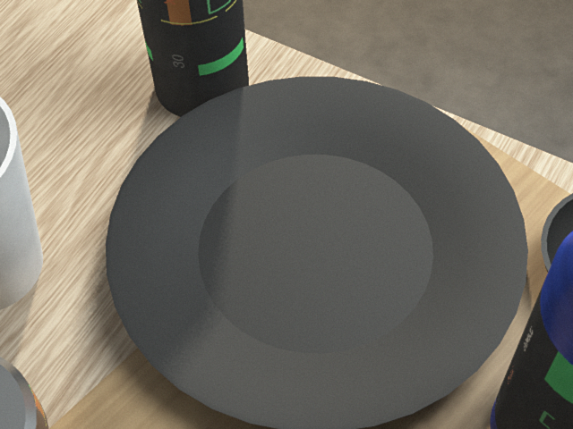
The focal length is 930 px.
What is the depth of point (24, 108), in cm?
58.6
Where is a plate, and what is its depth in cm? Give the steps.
Pixel: (316, 254)
Endpoints: (106, 252), (527, 252)
Size in pixels = 527 - 106 = 421 px
True size: about 22.4 cm
Depth = focal length * true size / size in pixels = 930 * 22.4 / 421 = 49.5 cm
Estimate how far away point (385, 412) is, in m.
0.445
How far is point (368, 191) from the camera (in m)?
0.536
